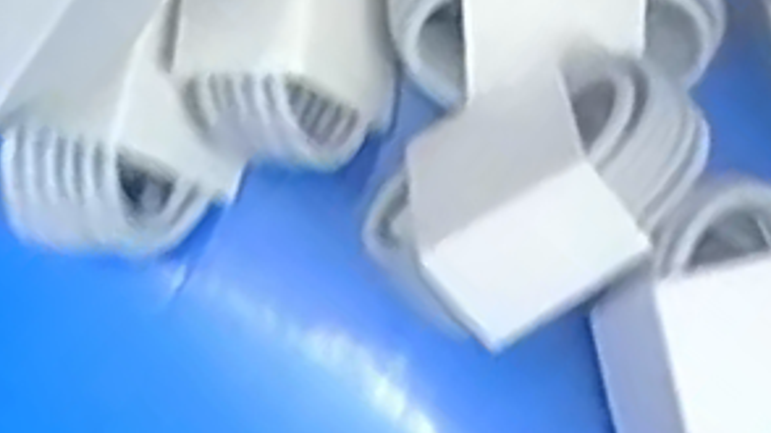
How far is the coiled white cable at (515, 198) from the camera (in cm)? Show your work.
Endpoints: (393, 283), (698, 106)
Actual size ≈ 6.5 cm
Size in the image = √((698 − 393)² + (283 − 106)²) = 353 px
Focal length ≈ 1470 px
Depth = focal length × actual size / size in the image = 1470 × 6.5 / 353 = 27.1 cm
